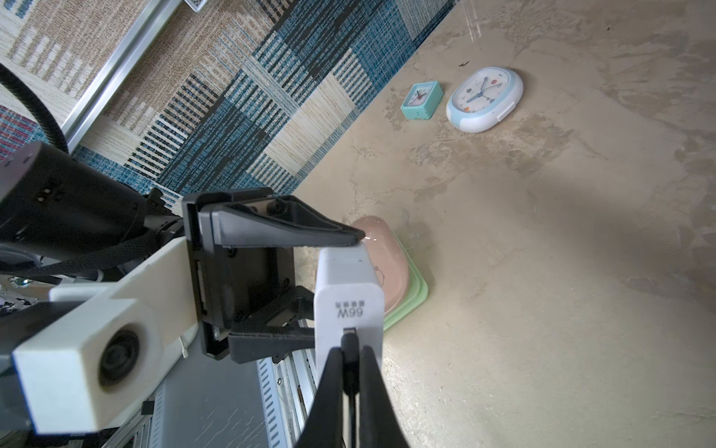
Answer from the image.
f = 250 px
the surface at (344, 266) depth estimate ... 0.114 m.
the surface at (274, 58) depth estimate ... 0.562 m.
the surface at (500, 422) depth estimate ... 0.258 m.
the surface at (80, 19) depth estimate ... 0.418 m.
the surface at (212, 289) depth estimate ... 0.148 m.
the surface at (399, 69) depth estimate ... 0.623 m.
